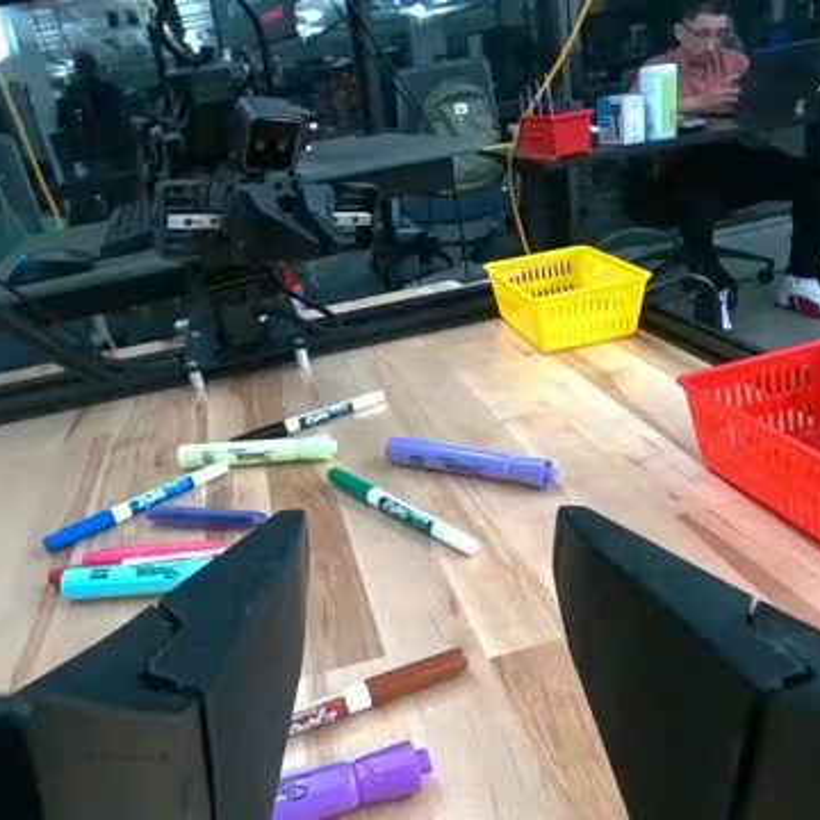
Question: After a 3.1 inches push forward along its pointing axis, is the end effector still shy of the red-orange marker at (417, 675)? True or false?
Answer: True

Question: Is the purple Sharpie at (176, 515) sitting left or right of the fingertips?
Answer: left

Question: Depth estimate for the green marker at (351, 486), please. (in inches) No need to be exact. Digits only.
Answer: 19

